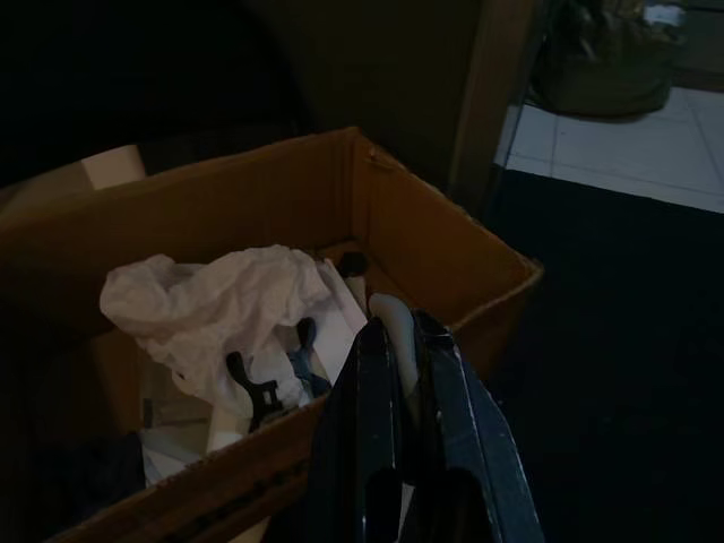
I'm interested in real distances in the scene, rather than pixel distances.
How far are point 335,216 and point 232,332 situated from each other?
0.277 meters

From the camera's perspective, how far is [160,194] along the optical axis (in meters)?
0.504

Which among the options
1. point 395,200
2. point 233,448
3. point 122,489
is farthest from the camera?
point 395,200

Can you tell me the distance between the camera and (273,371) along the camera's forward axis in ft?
1.518

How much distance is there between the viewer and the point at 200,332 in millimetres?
444

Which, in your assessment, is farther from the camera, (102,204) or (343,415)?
(102,204)

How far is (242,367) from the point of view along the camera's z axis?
0.451 meters

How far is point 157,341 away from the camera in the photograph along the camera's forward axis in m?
0.445

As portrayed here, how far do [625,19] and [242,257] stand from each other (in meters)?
1.688

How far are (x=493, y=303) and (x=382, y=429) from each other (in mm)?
322

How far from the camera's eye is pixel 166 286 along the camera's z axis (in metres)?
0.443

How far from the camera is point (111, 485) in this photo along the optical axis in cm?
40.4

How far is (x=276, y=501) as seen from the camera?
402mm

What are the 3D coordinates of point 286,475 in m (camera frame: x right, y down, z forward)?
(-0.063, 0.164, 0.367)

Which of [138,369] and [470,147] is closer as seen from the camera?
[138,369]

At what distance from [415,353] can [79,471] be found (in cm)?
44.7

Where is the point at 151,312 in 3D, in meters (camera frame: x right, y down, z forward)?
(-0.194, 0.039, 0.418)

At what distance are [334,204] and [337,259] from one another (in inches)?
3.21

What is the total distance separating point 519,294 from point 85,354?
0.499 m

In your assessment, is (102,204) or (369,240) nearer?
(102,204)

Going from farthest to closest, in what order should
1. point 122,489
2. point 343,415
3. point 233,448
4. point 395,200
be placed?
point 395,200 > point 122,489 > point 233,448 > point 343,415

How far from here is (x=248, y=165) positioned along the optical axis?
1.771 ft

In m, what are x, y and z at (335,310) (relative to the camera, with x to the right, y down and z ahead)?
(-0.035, 0.047, 0.531)
